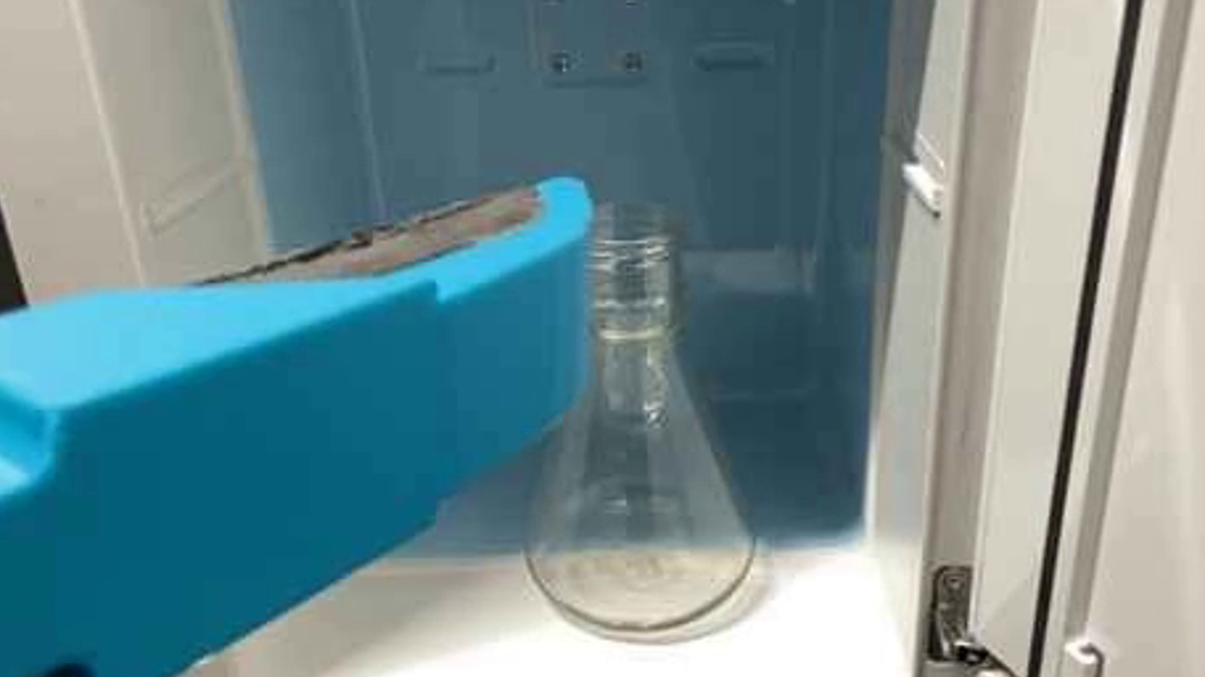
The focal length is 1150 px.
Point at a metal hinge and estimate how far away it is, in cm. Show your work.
Position in the image: (949, 585)
Endpoints: (957, 567), (957, 662)
Span in the image = 662 - 567 = 95 px
Real span ~ 2.8 cm
Distance from the camera = focal length * real span / span in the image = 1150 * 2.8 / 95 = 33.9 cm
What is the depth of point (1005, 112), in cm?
29.0
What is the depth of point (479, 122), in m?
0.498
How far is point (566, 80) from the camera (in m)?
0.492
